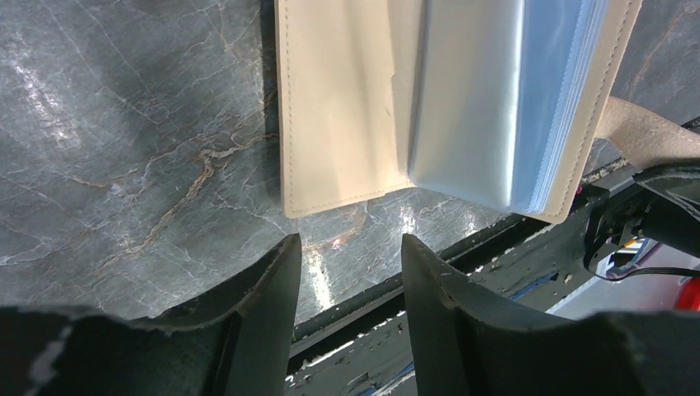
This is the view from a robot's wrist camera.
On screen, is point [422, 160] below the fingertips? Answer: no
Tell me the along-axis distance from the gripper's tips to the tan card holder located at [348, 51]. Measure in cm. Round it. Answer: 7cm
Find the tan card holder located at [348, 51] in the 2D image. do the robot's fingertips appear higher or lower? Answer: lower
